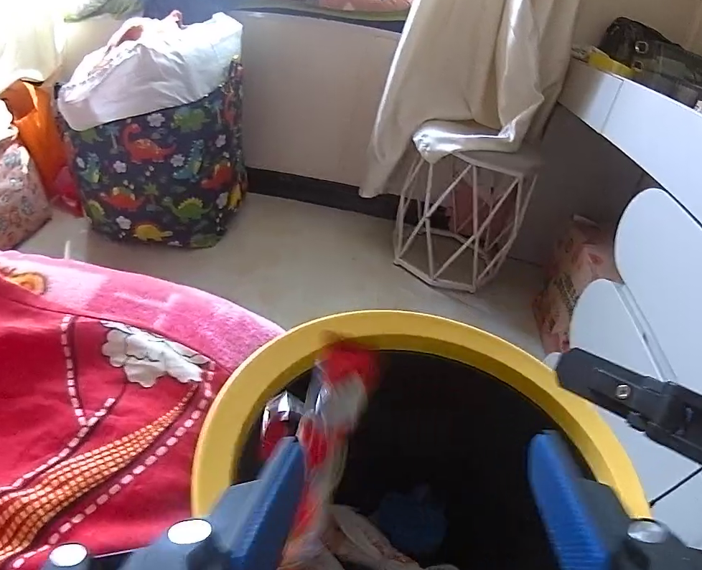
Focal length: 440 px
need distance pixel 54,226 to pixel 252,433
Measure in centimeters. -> It comes to 142.2 cm.
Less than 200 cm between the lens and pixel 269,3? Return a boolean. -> true
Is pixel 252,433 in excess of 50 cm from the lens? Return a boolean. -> false
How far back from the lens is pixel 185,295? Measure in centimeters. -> 34.9 cm from the camera.
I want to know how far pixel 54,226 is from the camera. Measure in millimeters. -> Somewhere near 1237 mm.
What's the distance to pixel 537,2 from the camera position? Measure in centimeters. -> Close to 85.9 cm.
